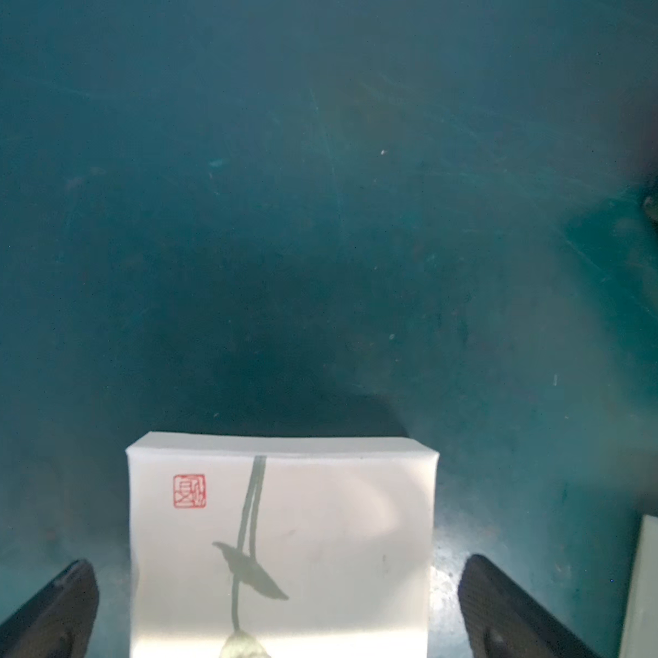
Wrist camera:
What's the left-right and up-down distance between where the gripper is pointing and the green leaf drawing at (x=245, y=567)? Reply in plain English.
Needs 0.009 m to the left and 0.007 m down to point at the green leaf drawing at (x=245, y=567).
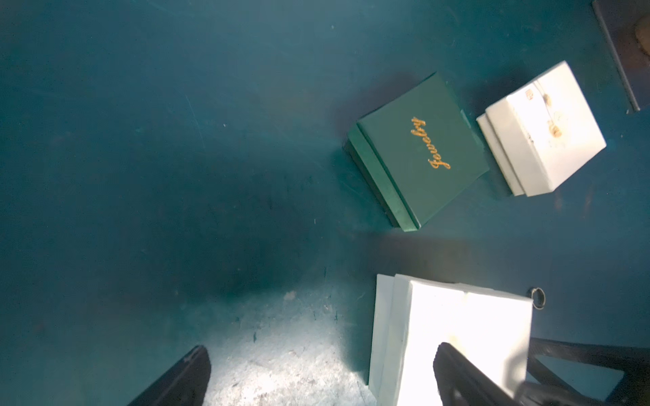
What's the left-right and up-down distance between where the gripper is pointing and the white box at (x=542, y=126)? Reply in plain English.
Needs 0.191 m to the right and 0.064 m up to point at the white box at (x=542, y=126).
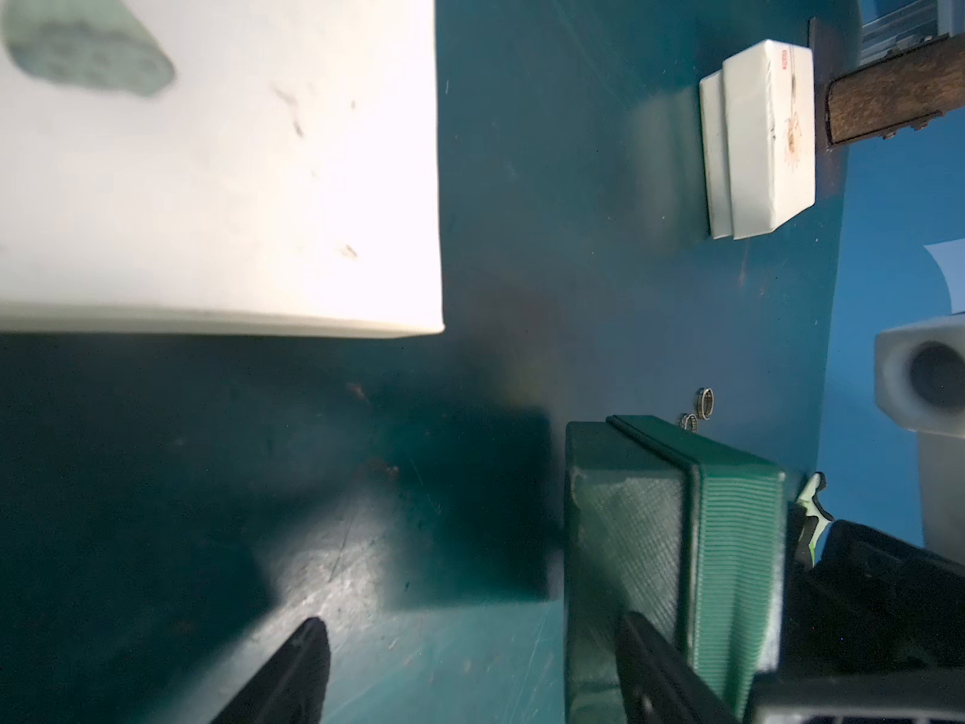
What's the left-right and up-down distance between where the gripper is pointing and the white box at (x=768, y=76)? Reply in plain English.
Needs 0.147 m to the right and 0.125 m up to point at the white box at (x=768, y=76).
